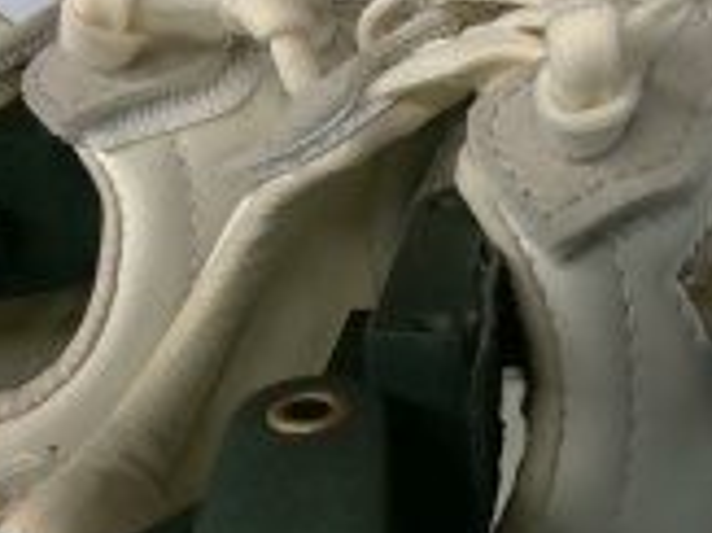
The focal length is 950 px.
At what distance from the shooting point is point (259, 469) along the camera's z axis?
6.7 cm

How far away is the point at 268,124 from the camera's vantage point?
0.356 feet

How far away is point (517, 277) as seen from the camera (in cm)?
8.2

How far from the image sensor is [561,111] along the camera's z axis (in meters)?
0.082

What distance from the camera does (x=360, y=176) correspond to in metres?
0.105

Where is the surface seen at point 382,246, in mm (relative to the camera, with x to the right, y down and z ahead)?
(3, -2, 111)

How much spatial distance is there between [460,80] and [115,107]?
3.8 cm

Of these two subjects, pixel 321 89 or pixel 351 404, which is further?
pixel 321 89

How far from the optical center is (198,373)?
9.9 centimetres

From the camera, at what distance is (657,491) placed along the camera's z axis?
0.278ft

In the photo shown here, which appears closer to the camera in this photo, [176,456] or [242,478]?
[242,478]

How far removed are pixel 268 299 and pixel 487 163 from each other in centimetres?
3.1

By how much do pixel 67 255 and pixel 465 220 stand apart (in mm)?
63

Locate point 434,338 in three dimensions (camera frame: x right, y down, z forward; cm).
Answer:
(0.6, 0.5, 7.0)

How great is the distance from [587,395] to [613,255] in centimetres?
1.2

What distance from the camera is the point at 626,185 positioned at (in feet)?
0.265

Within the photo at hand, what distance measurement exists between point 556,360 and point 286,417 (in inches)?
0.92

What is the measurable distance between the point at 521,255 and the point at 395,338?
0.016 metres

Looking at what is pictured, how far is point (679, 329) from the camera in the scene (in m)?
0.084

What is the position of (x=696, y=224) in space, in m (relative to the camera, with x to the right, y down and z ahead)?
(0.032, -0.004, 0.085)

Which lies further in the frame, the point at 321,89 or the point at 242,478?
the point at 321,89
